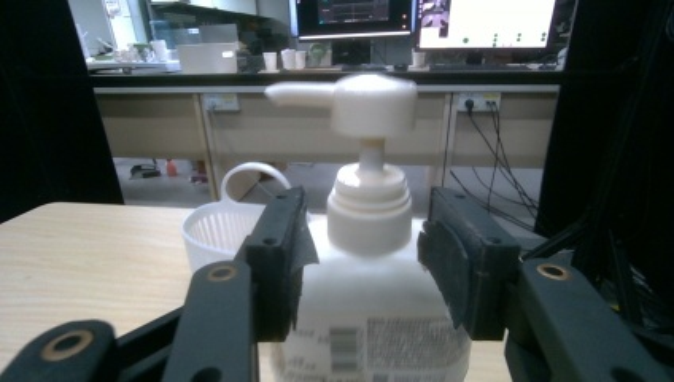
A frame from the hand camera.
Is it the case that point <639, 142> is closer to the camera than point <91, 241>? -> Nope
Please give distance of point <646, 204> from point <48, 61>. -> 2069 mm
Compare the depth of point <480, 120> and point <169, 144>; which is closer to the camera? -> Point <480, 120>
At what distance from the camera does point <48, 61> appear? -> 1176 mm
Could you estimate how far point <646, 204> is from the camera? -> 1133 mm
Quick one: depth of point <525, 35>? -> 1601 mm
